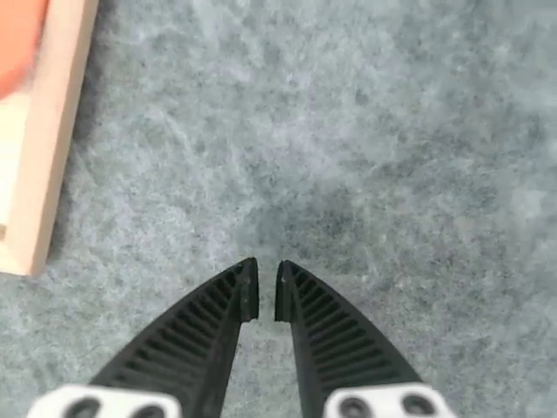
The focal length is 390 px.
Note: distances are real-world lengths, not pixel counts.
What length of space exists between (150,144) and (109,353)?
0.242 feet

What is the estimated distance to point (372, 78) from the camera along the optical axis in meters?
0.134

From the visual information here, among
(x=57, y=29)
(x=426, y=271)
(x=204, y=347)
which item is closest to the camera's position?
(x=204, y=347)

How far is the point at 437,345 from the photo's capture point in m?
0.148

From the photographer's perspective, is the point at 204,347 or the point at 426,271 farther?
the point at 426,271

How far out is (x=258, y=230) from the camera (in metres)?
0.137

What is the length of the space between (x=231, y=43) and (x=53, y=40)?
2.09 inches

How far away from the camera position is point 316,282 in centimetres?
11.7

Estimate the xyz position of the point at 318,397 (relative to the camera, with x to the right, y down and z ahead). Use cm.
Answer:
(0.6, 3.7, 7.9)

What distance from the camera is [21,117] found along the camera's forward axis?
125 mm

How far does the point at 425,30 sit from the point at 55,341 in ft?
0.543

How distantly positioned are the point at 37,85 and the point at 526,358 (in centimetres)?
19.6

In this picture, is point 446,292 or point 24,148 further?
point 446,292

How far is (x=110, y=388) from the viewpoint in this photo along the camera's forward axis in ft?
0.250

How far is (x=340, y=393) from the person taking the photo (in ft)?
0.246

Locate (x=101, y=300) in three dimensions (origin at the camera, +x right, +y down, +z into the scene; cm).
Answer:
(-6.3, 3.1, 13.5)

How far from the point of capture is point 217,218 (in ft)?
0.443

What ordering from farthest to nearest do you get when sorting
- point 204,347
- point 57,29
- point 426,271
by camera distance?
point 426,271 → point 57,29 → point 204,347

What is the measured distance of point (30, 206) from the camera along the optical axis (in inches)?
4.80

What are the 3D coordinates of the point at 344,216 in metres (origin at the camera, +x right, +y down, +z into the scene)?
(0.020, 0.002, 0.139)

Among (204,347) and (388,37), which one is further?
(388,37)
